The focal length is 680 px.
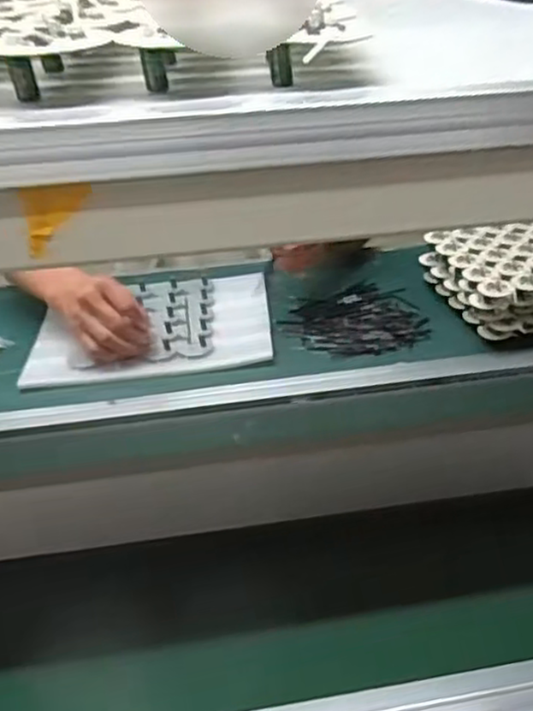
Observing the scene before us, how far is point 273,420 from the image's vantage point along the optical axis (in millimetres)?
796

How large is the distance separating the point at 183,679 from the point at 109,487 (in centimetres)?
20.7

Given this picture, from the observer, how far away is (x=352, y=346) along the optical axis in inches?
36.25

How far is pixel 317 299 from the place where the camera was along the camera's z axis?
1.041 m

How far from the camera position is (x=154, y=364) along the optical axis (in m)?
0.920

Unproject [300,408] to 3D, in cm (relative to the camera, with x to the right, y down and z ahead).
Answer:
(4.3, 6.5, 81.0)

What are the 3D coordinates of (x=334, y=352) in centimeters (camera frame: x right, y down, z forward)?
(9.3, -0.2, 91.8)

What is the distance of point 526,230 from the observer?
999 mm

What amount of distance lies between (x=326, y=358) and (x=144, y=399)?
0.768 feet

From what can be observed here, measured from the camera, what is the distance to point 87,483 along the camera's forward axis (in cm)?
71.1

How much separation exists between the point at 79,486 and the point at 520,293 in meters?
0.569

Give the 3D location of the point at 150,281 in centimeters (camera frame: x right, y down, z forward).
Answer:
(-16.8, -10.2, 112.0)

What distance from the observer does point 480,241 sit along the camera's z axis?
0.987m

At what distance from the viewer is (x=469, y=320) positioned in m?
0.917

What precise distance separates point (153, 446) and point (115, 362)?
20.0cm

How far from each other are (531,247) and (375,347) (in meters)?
0.265

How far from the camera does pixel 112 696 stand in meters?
0.626
